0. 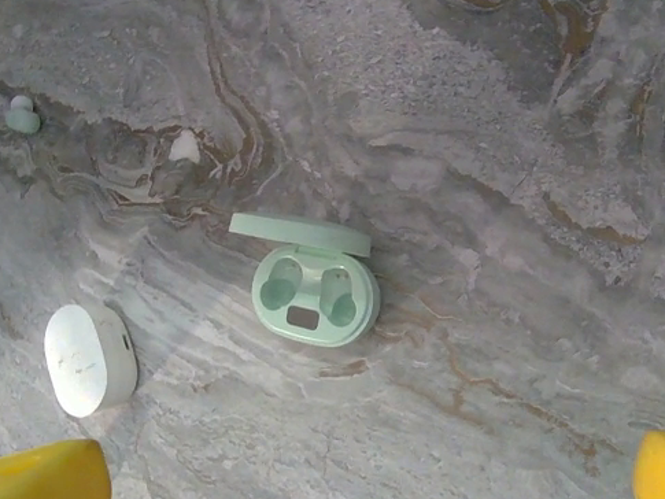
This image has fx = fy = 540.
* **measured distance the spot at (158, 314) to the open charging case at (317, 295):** 11 centimetres
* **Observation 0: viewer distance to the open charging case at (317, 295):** 23 centimetres
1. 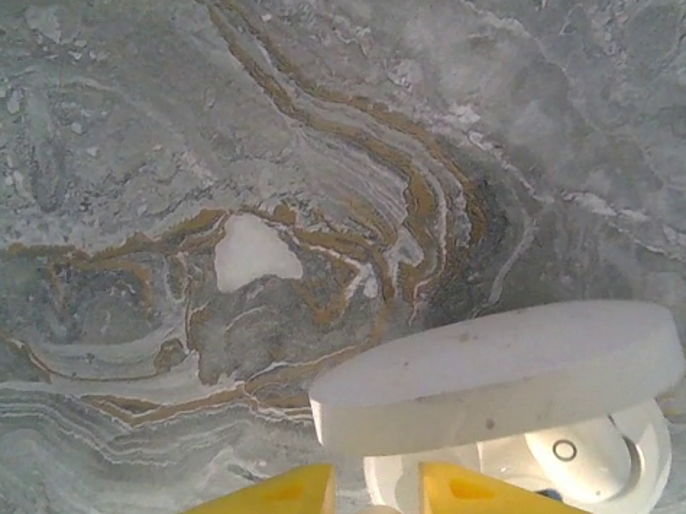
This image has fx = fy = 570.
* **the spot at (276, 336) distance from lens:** 14 centimetres
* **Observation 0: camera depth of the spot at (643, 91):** 19 centimetres
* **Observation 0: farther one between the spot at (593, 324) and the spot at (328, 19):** the spot at (328, 19)
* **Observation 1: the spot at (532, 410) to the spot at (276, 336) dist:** 8 centimetres
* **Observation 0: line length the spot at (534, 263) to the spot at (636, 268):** 4 centimetres
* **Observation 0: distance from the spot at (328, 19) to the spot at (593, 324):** 18 centimetres
